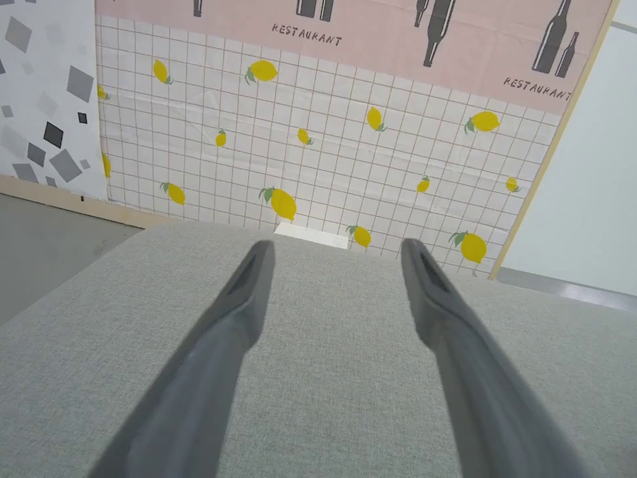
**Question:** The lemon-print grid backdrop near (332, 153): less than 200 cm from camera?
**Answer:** yes

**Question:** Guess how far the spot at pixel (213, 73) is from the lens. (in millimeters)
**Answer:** Looks like 823 mm.

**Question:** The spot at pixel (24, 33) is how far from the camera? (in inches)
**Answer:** It's 32.4 in away.

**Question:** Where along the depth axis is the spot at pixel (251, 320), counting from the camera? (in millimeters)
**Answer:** 83 mm.

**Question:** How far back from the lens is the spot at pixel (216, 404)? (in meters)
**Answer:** About 0.068 m from the camera.

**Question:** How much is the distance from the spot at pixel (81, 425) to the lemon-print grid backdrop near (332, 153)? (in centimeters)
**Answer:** Approximately 78.8 cm.

